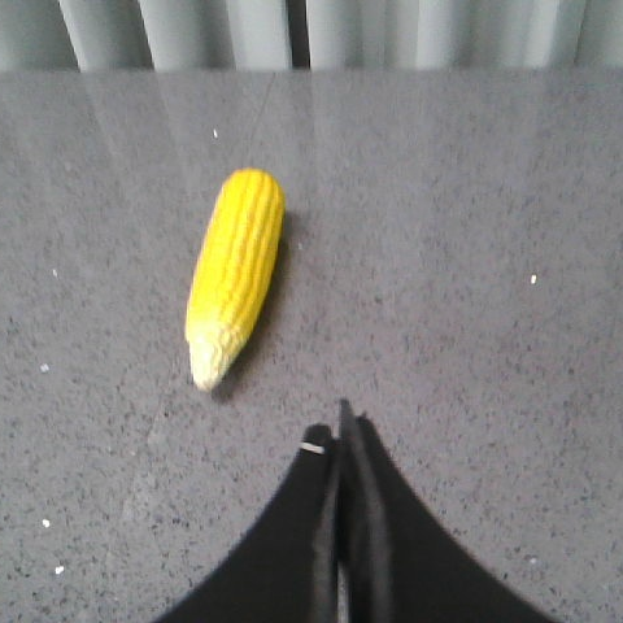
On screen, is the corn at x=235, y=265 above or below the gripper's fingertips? The corn at x=235, y=265 appears above the gripper's fingertips in the 2D image.
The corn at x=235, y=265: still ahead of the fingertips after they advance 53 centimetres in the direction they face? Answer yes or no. No.
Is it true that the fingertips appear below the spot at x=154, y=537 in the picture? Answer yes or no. No.
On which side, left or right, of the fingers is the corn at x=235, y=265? The lateral correction needed for the corn at x=235, y=265 is to the left.
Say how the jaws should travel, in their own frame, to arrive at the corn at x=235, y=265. The TCP reaches the corn at x=235, y=265 after a tool-frame translation of 6.3 centimetres left, 4.8 centimetres down and 27.3 centimetres forward.
